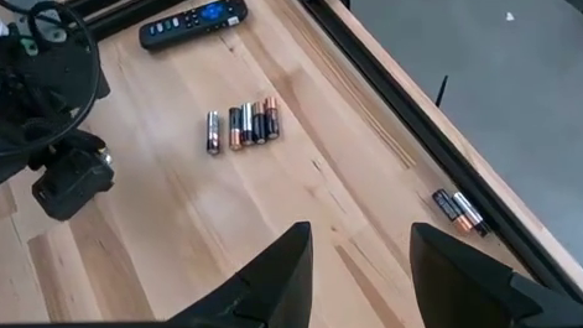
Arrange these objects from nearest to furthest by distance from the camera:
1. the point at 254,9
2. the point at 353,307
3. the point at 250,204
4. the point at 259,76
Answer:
the point at 353,307 < the point at 250,204 < the point at 259,76 < the point at 254,9

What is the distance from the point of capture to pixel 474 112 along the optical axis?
1.391 metres

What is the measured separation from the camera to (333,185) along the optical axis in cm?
42.3

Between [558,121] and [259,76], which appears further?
[558,121]

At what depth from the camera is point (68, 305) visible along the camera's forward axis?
40.7 cm

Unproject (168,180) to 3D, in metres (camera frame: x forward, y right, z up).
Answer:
(0.453, -0.132, -0.018)

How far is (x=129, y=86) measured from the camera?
518 millimetres

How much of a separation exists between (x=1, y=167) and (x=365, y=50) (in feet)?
1.200

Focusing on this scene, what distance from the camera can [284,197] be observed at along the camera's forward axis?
1.394ft

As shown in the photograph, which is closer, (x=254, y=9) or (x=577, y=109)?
(x=254, y=9)

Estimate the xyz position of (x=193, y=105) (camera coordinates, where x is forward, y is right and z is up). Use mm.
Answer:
(492, -115, 69)

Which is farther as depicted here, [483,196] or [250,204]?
[250,204]

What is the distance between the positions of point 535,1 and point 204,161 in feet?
5.569

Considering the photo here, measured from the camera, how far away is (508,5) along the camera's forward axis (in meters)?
1.579

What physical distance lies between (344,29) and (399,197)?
0.222 meters

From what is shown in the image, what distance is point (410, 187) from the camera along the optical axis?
1.343ft

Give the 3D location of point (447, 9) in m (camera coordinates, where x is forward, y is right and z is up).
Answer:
(1.607, 0.642, 0.636)

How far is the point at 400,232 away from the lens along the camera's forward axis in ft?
1.284

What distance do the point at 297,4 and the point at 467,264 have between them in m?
0.522

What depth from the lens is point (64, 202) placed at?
0.325 meters

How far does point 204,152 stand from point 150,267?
13.3cm

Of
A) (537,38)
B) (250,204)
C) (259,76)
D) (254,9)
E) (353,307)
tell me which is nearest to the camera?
(353,307)

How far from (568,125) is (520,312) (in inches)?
62.10
